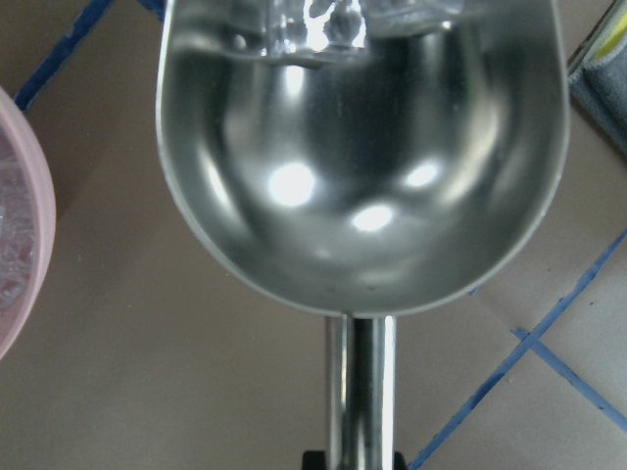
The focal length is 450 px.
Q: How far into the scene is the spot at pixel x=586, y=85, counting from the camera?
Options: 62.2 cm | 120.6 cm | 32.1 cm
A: 32.1 cm
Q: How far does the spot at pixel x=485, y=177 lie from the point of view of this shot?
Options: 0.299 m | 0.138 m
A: 0.138 m
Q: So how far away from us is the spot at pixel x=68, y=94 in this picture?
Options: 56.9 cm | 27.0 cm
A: 27.0 cm
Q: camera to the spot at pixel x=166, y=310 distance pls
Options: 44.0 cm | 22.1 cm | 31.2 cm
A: 31.2 cm
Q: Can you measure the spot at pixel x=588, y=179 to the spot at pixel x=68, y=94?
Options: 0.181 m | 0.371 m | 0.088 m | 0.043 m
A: 0.371 m
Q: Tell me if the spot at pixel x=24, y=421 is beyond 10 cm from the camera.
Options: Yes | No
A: Yes
